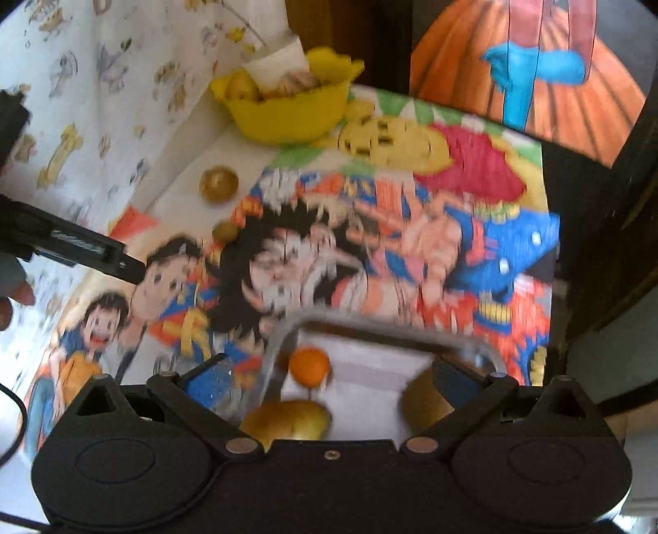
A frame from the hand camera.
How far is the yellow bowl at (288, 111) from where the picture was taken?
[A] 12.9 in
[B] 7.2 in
A
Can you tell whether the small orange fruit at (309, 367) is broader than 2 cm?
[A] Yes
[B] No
A
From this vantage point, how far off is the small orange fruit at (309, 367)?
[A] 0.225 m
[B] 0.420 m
A
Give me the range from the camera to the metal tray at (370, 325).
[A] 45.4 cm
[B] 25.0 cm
B
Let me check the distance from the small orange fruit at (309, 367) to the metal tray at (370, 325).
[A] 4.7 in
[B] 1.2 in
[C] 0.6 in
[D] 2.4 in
D
